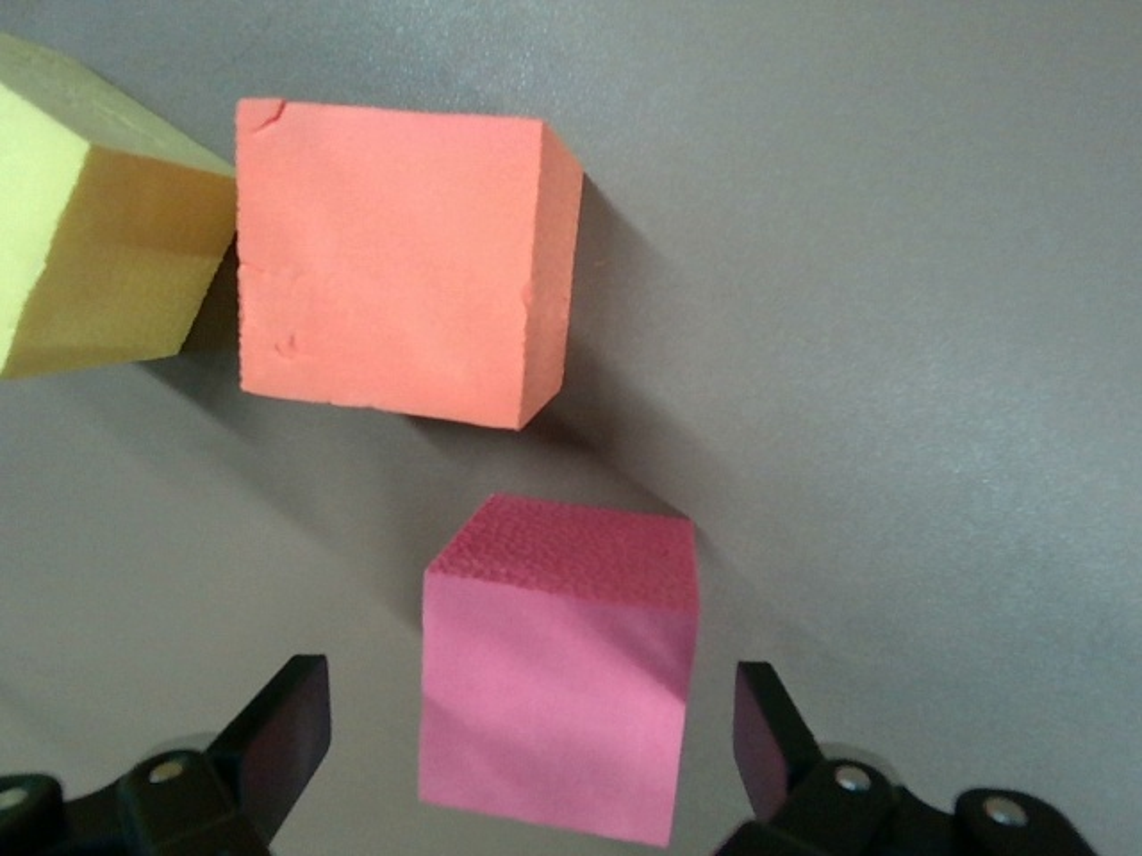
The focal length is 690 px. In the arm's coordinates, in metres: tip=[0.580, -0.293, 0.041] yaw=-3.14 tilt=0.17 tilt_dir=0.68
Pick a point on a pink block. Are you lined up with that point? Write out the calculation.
Pink block: at (557, 689)
Going straight down, the gripper lands at: (533, 696)
Error right in the picture ≈ 0.008 m
Error up in the picture ≈ 0.010 m
Picture right, in the arm's axes = (cos(yaw), sin(yaw)) = (cos(-3.14), sin(-3.14)) = (-1.000, -0.002)
Picture up, in the arm's axes = (-sin(yaw), cos(yaw)) = (0.002, -1.000)
Move = error right × picture right + error up × picture up = 0.008 × (-1.000, -0.002) + 0.010 × (0.002, -1.000) = (-0.008, -0.010) m
Target = tip + move = (0.580, -0.293) + (-0.008, -0.010) = (0.572, -0.303) m
Distance to move = √((-0.008)² + (-0.010)²) = 0.013 m
Lined up (within 0.02 m)? 0.013 < 0.02, so yes
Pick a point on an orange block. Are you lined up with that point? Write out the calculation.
Orange block: at (402, 268)
Going straight down, the gripper lands at: (533, 696)
Error right in the picture ≈ -0.021 m
Error up in the picture ≈ 0.100 m
Picture right, in the arm's axes = (cos(yaw), sin(yaw)) = (cos(-3.14), sin(-3.14)) = (-1.000, -0.002)
Picture up, in the arm's axes = (-sin(yaw), cos(yaw)) = (0.002, -1.000)
Move = error right × picture right + error up × picture up = -0.021 × (-1.000, -0.002) + 0.100 × (0.002, -1.000) = (0.021, -0.100) m
Target = tip + move = (0.580, -0.293) + (0.021, -0.100) = (0.601, -0.393) m
Distance to move = √(0.021² + (-0.100)²) = 0.102 m
Lined up (within 0.02 m)? 0.102 ≥ 0.02, so no
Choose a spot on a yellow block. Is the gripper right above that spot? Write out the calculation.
Yellow block: at (81, 250)
Going straight down, the gripper lands at: (533, 696)
Error right in the picture ≈ -0.100 m
Error up in the picture ≈ 0.106 m
Picture right, in the arm's axes = (cos(yaw), sin(yaw)) = (cos(-3.14), sin(-3.14)) = (-1.000, -0.002)
Picture up, in the arm's axes = (-sin(yaw), cos(yaw)) = (0.002, -1.000)
Move = error right × picture right + error up × picture up = -0.100 × (-1.000, -0.002) + 0.106 × (0.002, -1.000) = (0.100, -0.106) m
Target = tip + move = (0.580, -0.293) + (0.100, -0.106) = (0.680, -0.399) m
Distance to move = √(0.100² + (-0.106)²) = 0.146 m
Lined up (within 0.02 m)? 0.146 ≥ 0.02, so no
